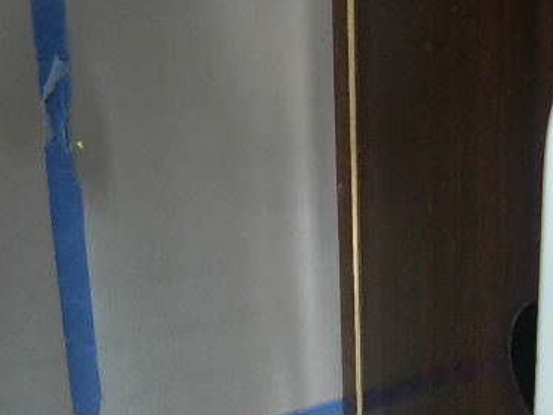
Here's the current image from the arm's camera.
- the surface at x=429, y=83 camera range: 206 mm
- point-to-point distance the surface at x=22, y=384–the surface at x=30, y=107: 91 mm
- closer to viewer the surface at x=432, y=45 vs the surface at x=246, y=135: the surface at x=432, y=45
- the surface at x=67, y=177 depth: 225 mm
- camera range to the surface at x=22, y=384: 232 mm
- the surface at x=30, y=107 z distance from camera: 216 mm
